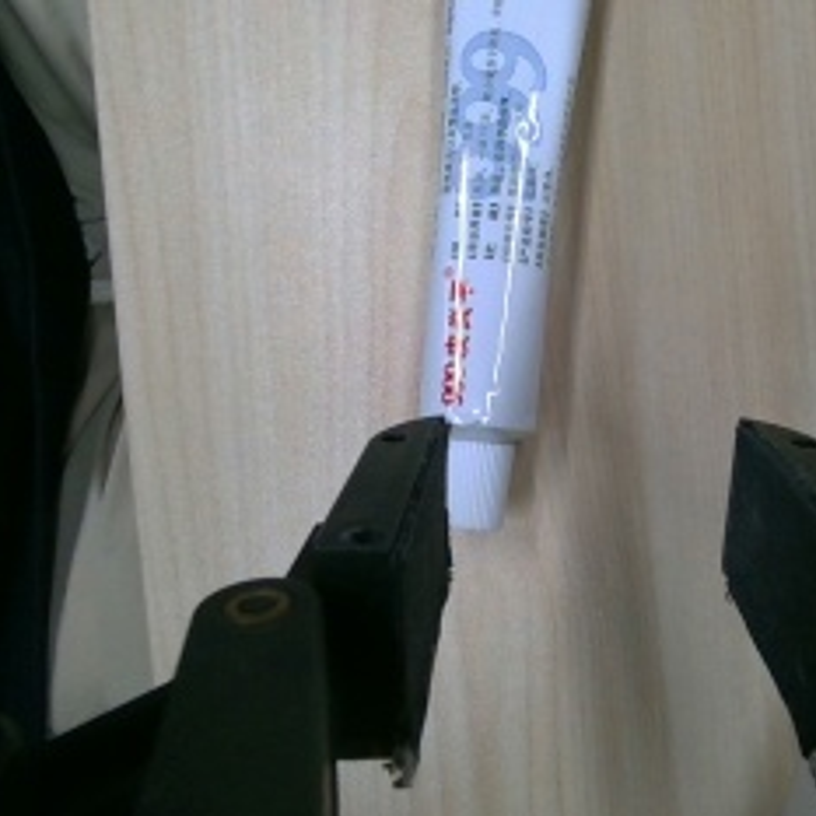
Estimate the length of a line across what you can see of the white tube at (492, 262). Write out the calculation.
Physical size: about 2.1 cm
Opposite edges: (434, 258), (549, 267)
Apparent size = sqrt((549 - 434)^2 + (267 - 258)^2) = 115 px
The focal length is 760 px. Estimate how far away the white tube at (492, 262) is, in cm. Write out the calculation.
Depth = focal length * physical size / apparent size = 760 * 2.1 / 115 = 13.9 cm
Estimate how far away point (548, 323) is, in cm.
15.1
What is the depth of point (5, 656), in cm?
24.1
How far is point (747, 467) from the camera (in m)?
0.094
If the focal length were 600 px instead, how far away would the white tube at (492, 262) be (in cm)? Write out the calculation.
Depth = focal length * physical size / apparent size = 600 * 2.1 / 115 = 11.0 cm
